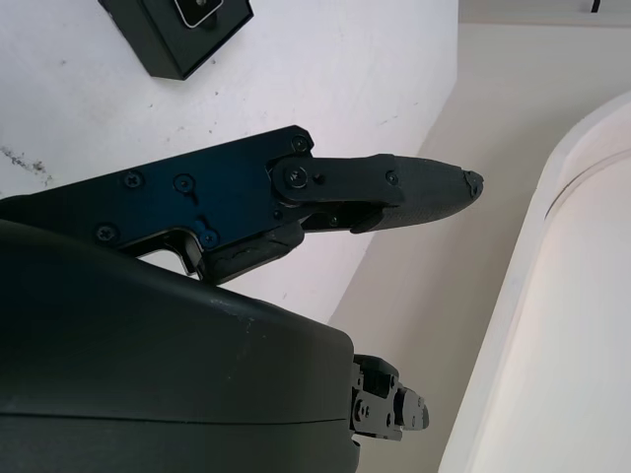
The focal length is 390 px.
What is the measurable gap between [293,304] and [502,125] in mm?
988

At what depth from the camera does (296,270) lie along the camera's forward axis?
21.68 inches

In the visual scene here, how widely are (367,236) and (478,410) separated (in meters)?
0.345

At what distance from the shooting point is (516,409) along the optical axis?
74.7cm

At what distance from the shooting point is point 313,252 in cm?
57.7

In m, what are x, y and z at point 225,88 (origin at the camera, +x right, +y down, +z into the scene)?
(-0.087, -0.133, 0.343)

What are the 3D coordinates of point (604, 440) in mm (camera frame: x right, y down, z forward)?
(496, 358, 676)

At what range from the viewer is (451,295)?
3.303 ft

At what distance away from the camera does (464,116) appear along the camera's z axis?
4.141 ft

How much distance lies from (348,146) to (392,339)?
23.28 inches

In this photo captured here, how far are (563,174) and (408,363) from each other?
56.0 centimetres

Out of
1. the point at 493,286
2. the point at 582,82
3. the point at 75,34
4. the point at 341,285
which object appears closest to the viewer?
the point at 75,34

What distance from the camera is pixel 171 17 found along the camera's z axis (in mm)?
239

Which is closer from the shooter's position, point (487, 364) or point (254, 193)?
point (254, 193)

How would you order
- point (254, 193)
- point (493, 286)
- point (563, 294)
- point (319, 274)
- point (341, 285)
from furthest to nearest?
point (493, 286) > point (563, 294) > point (341, 285) > point (319, 274) > point (254, 193)

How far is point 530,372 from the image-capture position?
0.777 meters

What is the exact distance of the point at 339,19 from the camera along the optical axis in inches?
18.07

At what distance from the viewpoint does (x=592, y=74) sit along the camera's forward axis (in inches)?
46.55

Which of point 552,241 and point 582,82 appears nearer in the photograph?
point 552,241

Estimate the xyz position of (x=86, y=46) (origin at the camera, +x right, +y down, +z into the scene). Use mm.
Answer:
(-148, -119, 239)

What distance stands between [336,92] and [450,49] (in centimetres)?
47.3

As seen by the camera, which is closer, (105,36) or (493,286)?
(105,36)

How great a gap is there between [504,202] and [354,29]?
0.779 metres
